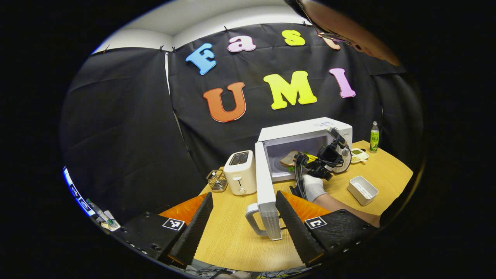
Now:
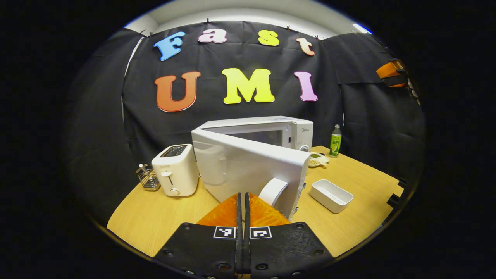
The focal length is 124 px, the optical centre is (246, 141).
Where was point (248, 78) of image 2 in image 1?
[288, 82]
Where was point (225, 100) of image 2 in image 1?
[273, 106]
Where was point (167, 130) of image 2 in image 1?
[225, 137]
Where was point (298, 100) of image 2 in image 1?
[338, 98]
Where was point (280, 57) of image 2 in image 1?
[312, 56]
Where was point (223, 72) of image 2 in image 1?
[264, 79]
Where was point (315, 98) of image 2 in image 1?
[353, 94]
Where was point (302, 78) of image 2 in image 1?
[337, 75]
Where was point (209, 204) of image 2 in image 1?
hidden
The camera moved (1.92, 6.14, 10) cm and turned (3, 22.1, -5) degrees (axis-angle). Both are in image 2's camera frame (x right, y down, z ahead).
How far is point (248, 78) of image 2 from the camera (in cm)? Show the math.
In image 1: (288, 82)
Lens distortion: too large to triangulate
Estimated depth ≈ 70.3 cm
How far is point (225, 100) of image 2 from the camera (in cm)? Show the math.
In image 1: (273, 106)
Lens distortion: too large to triangulate
Estimated depth ≈ 69.9 cm
